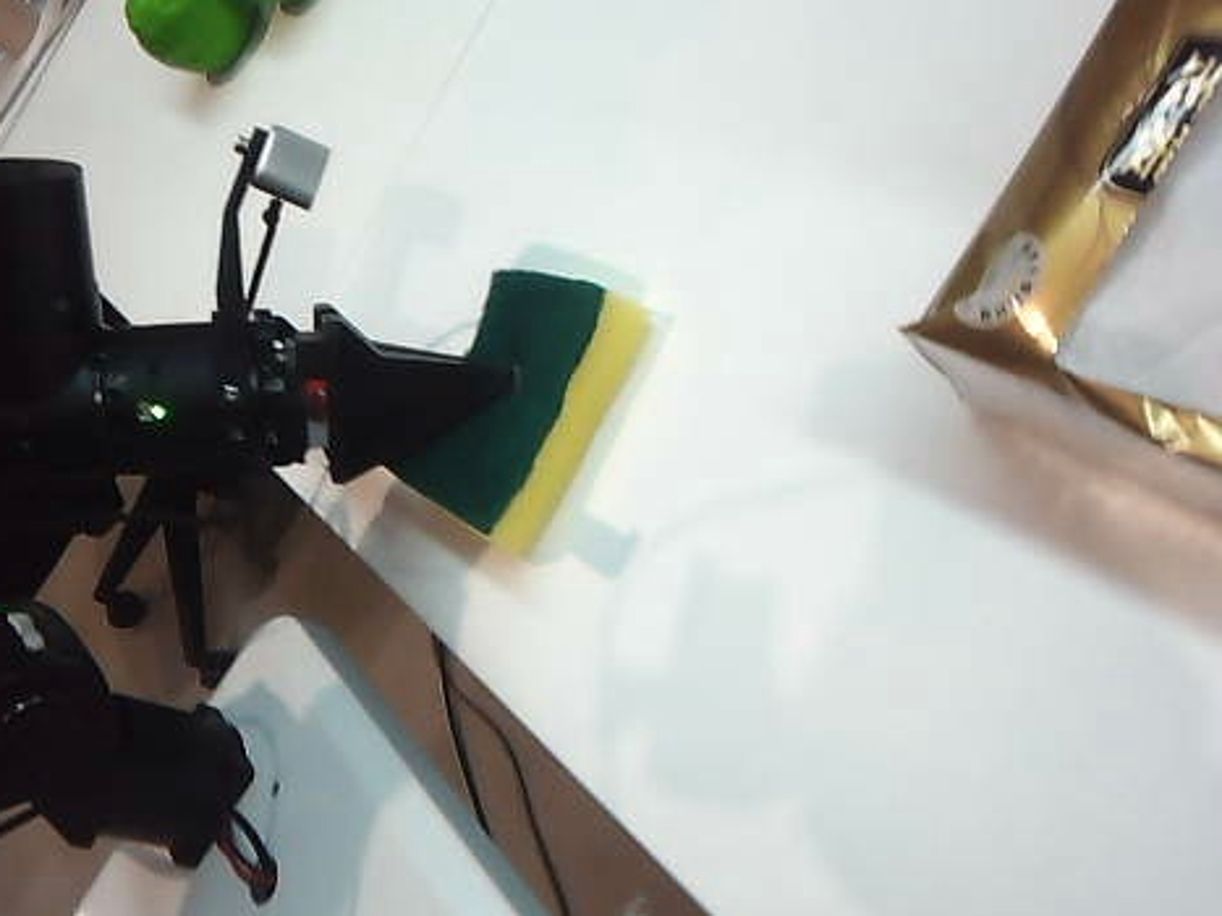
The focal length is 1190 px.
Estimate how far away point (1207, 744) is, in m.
0.275
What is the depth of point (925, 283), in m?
0.367
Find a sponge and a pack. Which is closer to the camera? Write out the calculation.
Sponge: pixel (553, 401), depth ≈ 45.8 cm
Pack: pixel (1168, 116), depth ≈ 26.3 cm
Compare the depths: 26.3 < 45.8
Closer to the camera: pack
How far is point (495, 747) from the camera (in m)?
1.492
